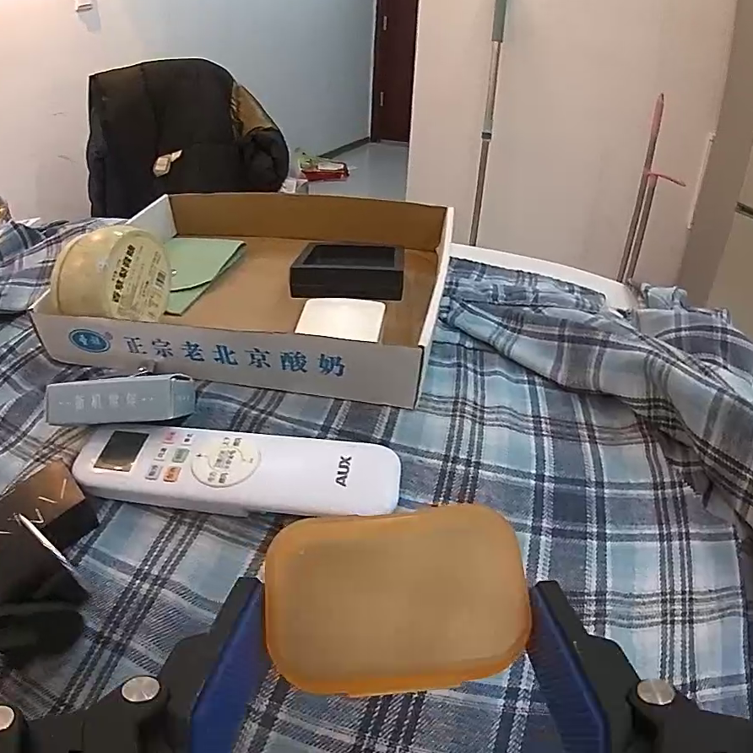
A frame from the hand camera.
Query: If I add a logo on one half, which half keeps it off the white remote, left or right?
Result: right
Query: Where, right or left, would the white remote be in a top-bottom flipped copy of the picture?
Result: left
